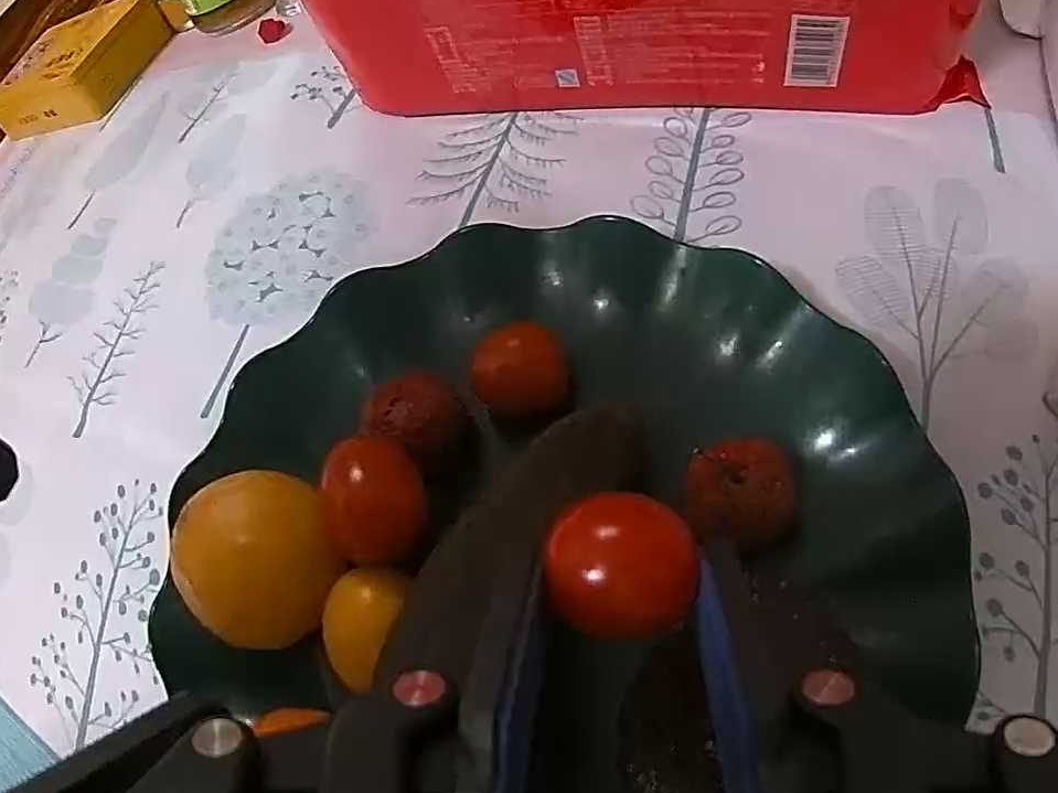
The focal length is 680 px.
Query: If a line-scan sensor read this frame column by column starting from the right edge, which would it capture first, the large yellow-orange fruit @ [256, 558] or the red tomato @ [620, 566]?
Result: the red tomato
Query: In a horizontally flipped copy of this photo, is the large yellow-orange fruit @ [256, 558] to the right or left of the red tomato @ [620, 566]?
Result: right
